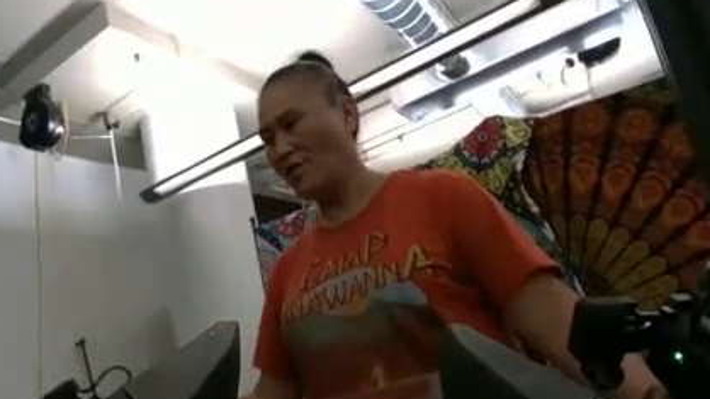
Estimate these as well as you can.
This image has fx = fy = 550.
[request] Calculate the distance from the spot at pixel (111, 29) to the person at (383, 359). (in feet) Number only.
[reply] 6.8
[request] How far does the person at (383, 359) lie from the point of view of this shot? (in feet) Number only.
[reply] 2.4
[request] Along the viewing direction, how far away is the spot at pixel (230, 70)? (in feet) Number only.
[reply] 9.3
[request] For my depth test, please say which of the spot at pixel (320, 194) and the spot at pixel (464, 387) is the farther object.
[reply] spot at pixel (320, 194)
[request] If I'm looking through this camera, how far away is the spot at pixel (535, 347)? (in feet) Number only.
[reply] 2.2
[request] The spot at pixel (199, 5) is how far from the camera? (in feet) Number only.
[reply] 7.7
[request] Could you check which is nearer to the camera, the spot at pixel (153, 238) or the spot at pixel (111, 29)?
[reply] spot at pixel (111, 29)
